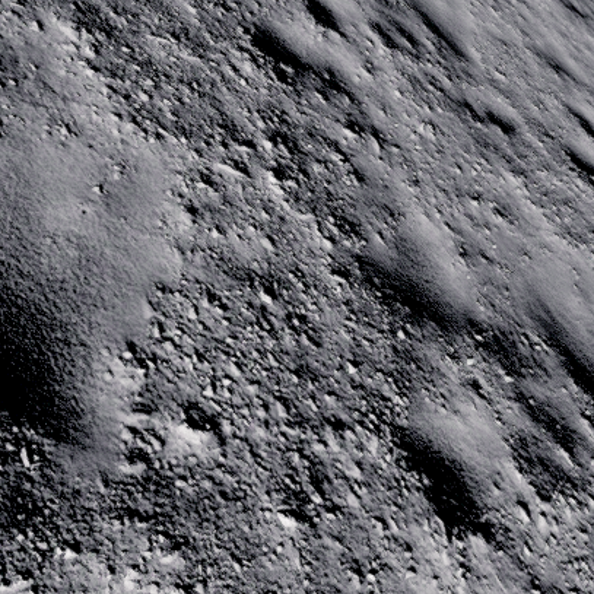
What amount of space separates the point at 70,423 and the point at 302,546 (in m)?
1.13

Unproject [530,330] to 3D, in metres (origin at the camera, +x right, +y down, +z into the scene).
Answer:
(1.73, 0.24, 3.84)

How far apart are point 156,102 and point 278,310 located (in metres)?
1.49

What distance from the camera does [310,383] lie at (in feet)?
8.17

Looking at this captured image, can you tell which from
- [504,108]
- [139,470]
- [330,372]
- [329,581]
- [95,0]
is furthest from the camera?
[504,108]

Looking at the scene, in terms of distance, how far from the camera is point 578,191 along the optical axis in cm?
547

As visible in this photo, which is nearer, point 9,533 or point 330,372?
point 9,533

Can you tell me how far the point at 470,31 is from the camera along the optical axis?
6087 mm

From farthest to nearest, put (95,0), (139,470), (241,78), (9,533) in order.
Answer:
(241,78) → (95,0) → (139,470) → (9,533)

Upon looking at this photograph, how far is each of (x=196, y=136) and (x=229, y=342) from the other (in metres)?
1.35

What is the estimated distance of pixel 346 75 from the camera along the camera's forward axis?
4.10m

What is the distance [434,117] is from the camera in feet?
15.1

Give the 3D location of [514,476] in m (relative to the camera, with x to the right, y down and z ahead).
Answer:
(1.26, 1.06, 3.03)

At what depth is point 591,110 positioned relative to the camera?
6.93 m

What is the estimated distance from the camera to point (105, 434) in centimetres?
182

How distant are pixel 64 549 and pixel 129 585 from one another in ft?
0.88

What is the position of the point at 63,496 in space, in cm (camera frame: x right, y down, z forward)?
(-87, 74, 165)

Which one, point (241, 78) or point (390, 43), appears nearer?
point (241, 78)

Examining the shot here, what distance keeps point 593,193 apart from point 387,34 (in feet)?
9.52

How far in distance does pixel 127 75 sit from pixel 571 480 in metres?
3.80

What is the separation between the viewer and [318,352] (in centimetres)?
261

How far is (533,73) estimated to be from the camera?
255 inches

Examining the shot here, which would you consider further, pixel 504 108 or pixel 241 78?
pixel 504 108
